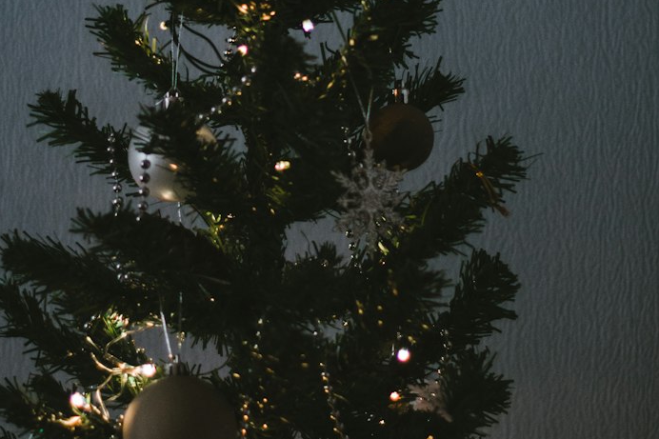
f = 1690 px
Measured end to end, the white snowflake ornament at (369, 197) is approximately 0.057 meters.
distance from the round bauble ornament at (179, 429) to the white snowflake ornament at (369, 197) is roughly 0.154 meters
